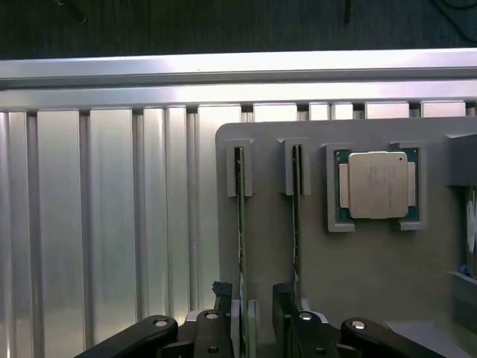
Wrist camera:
Input: In the real world, how wide is the square silver CPU chip? Round it.
Output: Approximately 4 cm.
Input: Say the depth of the square silver CPU chip. Round it.
Output: Approximately 19 cm.
